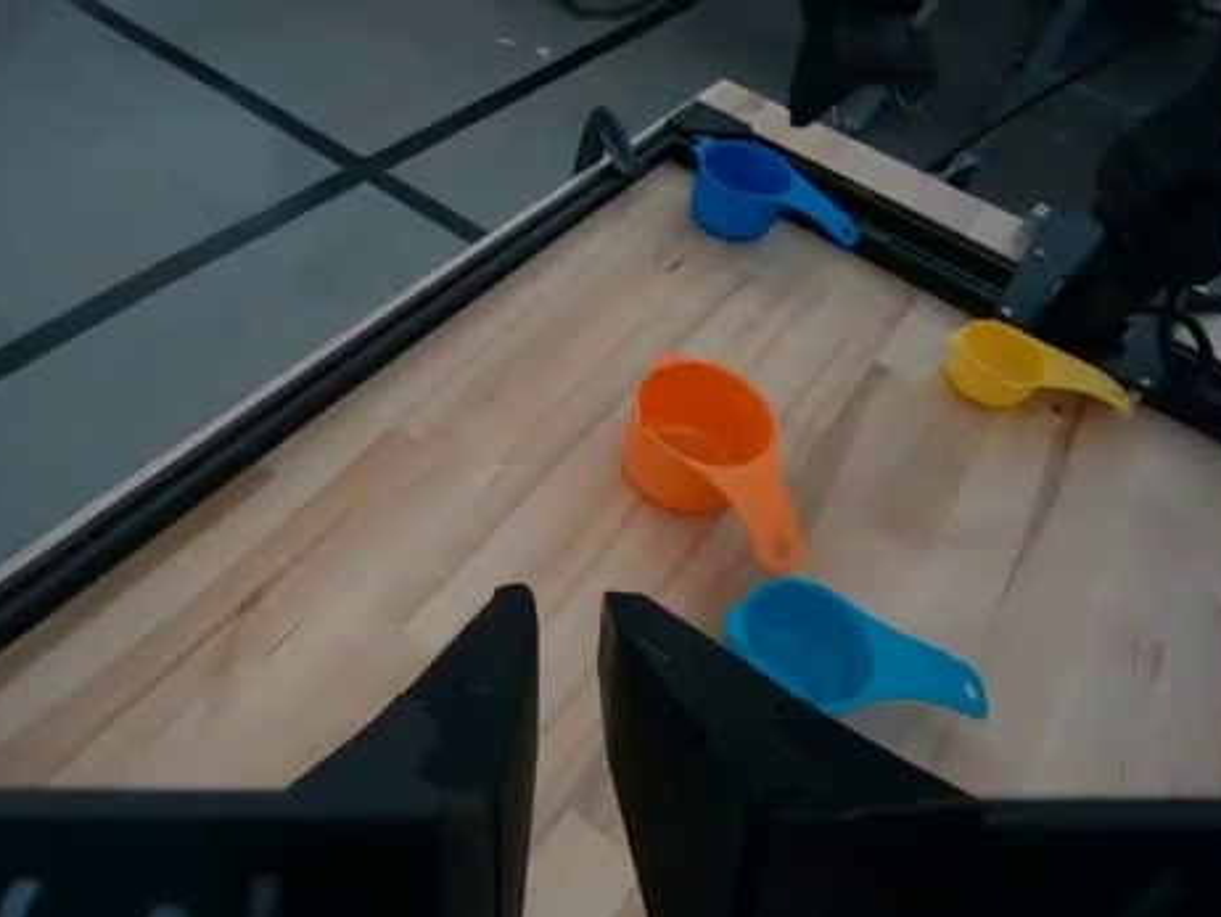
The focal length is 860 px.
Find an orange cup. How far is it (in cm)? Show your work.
Pixel: (725, 474)
Edges: (696, 512), (762, 400)
Size in pixels = sqrt((762 - 696)^2 + (512 - 400)^2) = 130 px
Physical size ≈ 7.7 cm
Distance = focal length * physical size / size in pixels = 860 * 7.7 / 130 = 50.9 cm
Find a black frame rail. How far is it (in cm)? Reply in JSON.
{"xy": [955, 268], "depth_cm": 70.4}
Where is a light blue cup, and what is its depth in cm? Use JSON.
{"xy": [844, 661], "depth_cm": 43.1}
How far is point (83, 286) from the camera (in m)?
1.745
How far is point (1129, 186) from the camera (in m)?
0.581
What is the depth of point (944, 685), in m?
0.425
